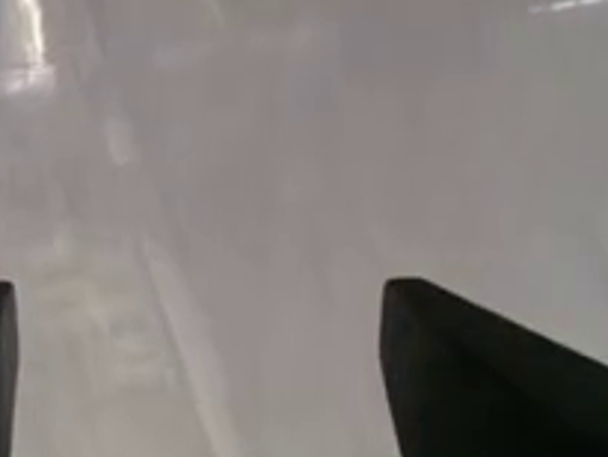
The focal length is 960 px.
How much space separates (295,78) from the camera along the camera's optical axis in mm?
300

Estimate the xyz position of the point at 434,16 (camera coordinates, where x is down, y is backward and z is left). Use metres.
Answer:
(-0.071, -0.333, -0.042)

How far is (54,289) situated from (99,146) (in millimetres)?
50

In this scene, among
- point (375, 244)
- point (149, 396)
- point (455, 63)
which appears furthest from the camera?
point (455, 63)

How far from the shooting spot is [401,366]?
10.6 cm

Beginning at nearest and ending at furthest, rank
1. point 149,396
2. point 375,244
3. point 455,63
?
point 149,396, point 375,244, point 455,63

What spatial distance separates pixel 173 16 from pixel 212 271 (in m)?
0.102

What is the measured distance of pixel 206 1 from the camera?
0.316m

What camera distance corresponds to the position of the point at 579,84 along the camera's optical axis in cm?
32.4

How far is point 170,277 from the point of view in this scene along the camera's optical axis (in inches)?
9.54

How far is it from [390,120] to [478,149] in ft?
0.087

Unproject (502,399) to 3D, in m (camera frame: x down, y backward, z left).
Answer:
(0.014, -0.085, -0.016)

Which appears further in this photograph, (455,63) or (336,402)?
(455,63)

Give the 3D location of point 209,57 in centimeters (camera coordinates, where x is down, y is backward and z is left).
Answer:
(-5.3, -29.9, 3.0)

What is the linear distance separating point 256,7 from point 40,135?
3.65 inches

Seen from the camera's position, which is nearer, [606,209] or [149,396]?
[149,396]

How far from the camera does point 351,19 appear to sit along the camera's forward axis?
0.324 metres

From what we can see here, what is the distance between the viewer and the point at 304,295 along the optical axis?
0.248 m

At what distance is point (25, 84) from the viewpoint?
10.83 inches

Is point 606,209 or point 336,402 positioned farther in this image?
point 606,209

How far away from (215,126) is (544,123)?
0.100m

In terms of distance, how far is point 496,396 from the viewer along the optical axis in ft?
0.282

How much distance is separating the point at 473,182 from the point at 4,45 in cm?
14.4
